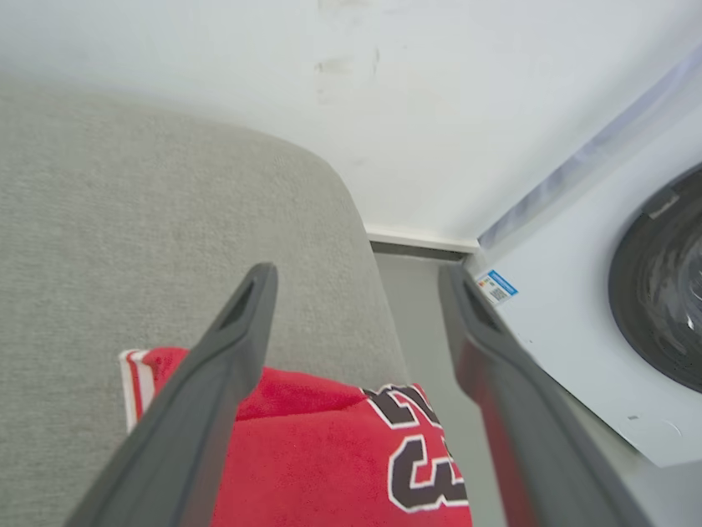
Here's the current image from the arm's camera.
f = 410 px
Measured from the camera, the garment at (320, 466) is 8 in away.
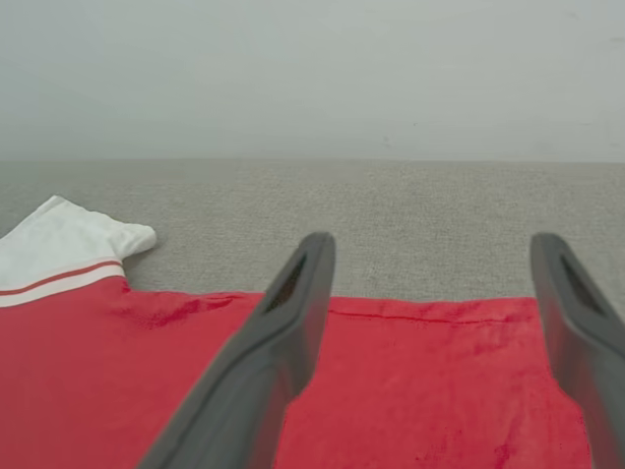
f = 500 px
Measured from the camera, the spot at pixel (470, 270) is 12 in away.
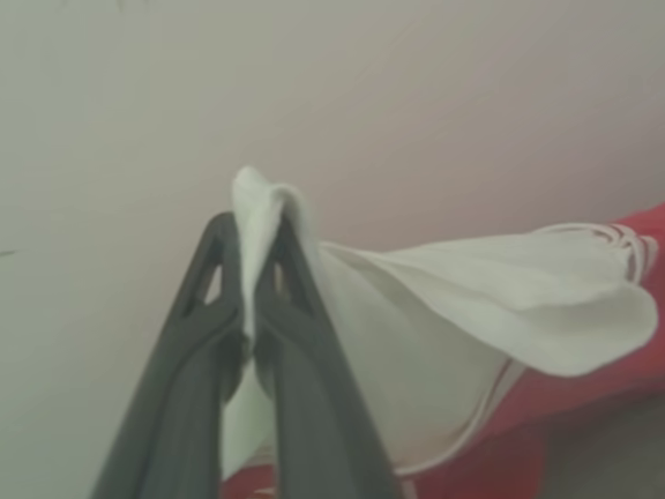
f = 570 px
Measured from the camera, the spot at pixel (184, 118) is 11 in away.
